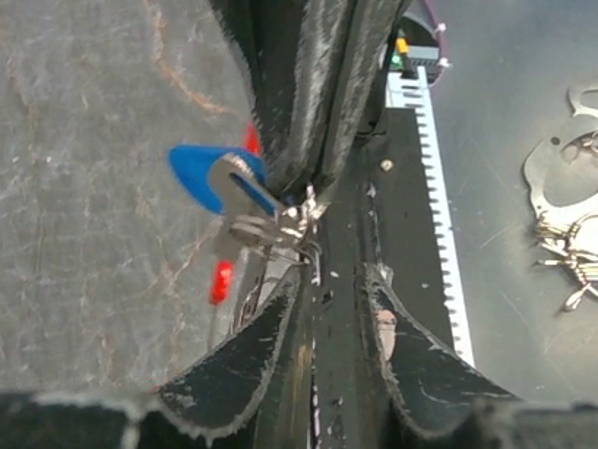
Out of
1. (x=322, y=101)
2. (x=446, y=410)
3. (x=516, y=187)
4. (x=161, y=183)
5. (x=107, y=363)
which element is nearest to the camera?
(x=446, y=410)

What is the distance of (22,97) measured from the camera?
0.520 m

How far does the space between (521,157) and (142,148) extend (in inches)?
13.27

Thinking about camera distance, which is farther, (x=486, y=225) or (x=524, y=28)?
(x=524, y=28)

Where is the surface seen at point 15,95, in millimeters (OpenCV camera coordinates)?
(-228, -104, 519)

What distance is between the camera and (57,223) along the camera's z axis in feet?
1.582

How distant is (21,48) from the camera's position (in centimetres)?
53.7

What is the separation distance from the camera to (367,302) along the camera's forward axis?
0.378 feet

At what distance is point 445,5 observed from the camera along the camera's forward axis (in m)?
0.638

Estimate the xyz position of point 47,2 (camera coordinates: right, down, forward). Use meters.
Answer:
(-0.221, -0.196, 0.561)

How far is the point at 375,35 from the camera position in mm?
118

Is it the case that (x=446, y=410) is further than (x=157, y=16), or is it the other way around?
(x=157, y=16)

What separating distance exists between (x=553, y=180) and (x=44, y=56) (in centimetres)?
46.0

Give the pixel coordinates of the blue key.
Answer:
[196,170]

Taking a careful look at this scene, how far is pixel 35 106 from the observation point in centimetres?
51.8

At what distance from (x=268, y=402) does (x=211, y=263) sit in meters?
0.417

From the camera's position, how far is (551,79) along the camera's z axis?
2.033 ft

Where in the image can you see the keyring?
[277, 227]

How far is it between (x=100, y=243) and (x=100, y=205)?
0.031 m
